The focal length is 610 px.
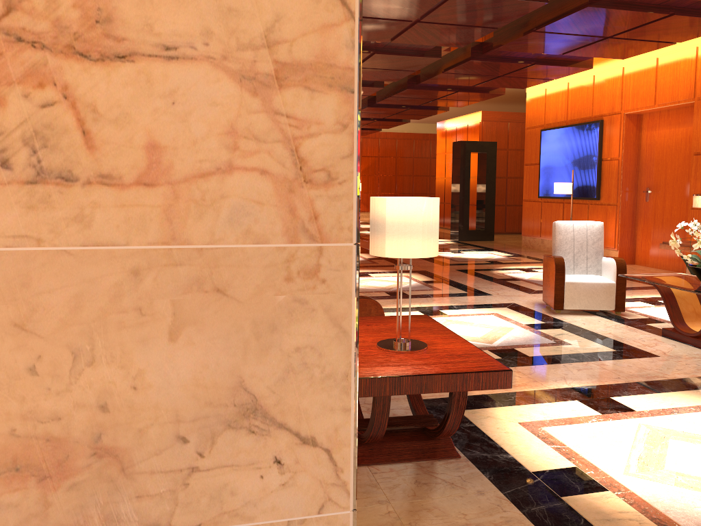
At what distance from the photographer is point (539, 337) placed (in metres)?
5.41

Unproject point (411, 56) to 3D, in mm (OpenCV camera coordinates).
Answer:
(918, -2730, 9094)

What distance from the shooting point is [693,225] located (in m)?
5.44

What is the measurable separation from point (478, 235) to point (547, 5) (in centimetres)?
852

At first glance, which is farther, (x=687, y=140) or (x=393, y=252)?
(x=687, y=140)

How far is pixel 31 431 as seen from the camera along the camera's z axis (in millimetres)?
1171

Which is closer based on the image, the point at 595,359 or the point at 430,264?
the point at 595,359

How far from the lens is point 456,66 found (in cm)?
983

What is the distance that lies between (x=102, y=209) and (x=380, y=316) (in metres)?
2.65

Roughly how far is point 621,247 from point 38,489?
36.0ft

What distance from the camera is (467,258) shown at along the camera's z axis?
37.6 ft

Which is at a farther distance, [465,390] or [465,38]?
[465,38]

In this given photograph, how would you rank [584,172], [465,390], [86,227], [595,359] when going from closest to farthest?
[86,227] < [465,390] < [595,359] < [584,172]

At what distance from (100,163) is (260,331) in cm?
46

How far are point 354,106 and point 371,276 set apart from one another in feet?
25.6

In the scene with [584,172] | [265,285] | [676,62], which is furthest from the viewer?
[584,172]

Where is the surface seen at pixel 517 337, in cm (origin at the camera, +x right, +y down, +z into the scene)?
(149, 88, 538)

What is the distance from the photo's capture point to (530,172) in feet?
44.0

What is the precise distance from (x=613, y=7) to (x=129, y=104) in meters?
6.75

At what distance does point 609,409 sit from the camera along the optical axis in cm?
364

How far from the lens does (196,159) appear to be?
1205 millimetres

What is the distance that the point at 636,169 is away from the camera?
1067 centimetres

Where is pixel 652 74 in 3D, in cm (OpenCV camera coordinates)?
(488, -265, 983)
